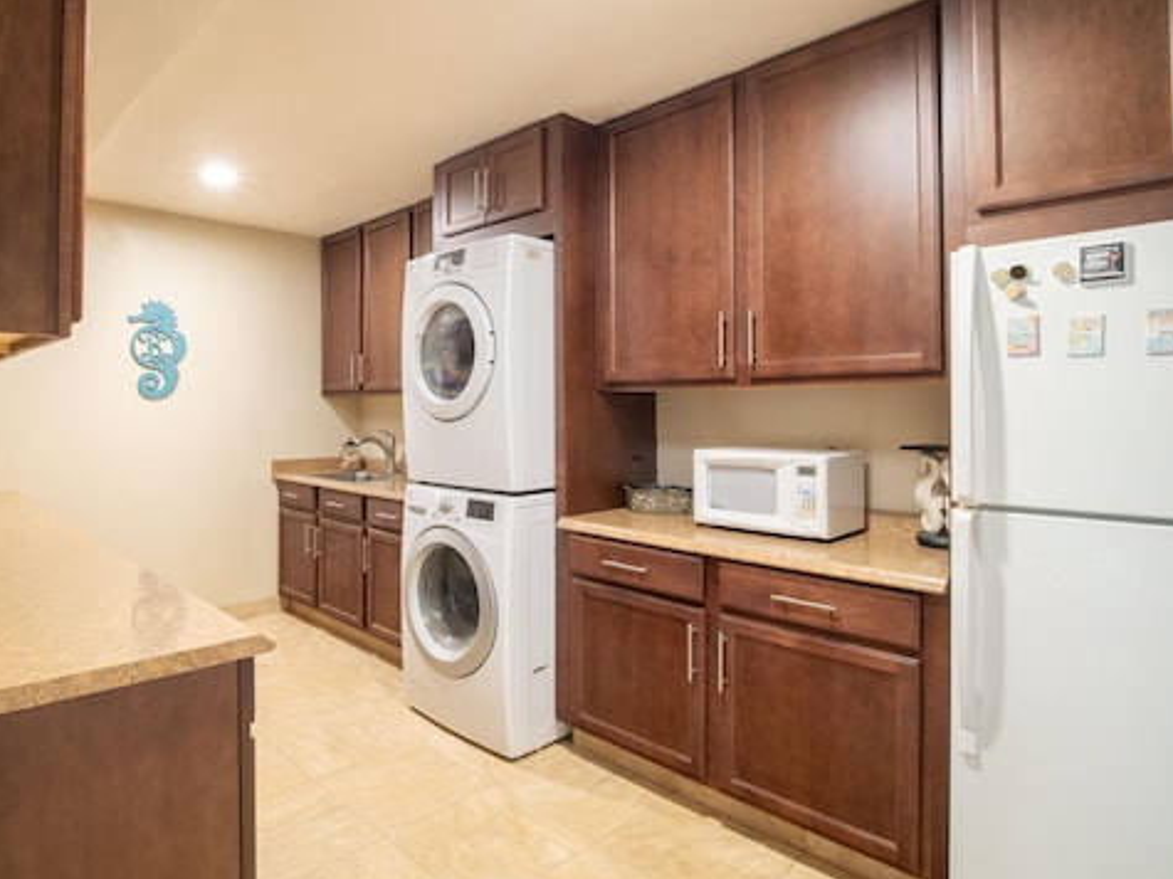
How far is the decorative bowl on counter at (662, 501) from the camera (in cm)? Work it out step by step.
Edges: (624, 497), (693, 500)
Physical span ≈ 26.0 cm
Span in the image = √((693 - 624)² + (500 - 497)²) = 69 px
Focal length ≈ 700 px
Distance = focal length · physical span / span in the image = 700 · 26.0 / 69 = 263.8 cm
